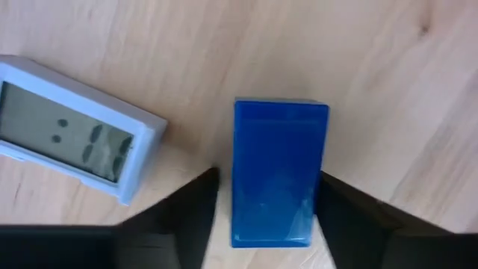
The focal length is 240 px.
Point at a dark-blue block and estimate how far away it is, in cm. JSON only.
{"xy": [278, 172], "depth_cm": 8.1}
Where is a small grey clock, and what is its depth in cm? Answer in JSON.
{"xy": [71, 128], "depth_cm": 8.5}
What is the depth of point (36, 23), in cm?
8.4
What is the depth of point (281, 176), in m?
0.082
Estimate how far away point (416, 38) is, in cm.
8.8
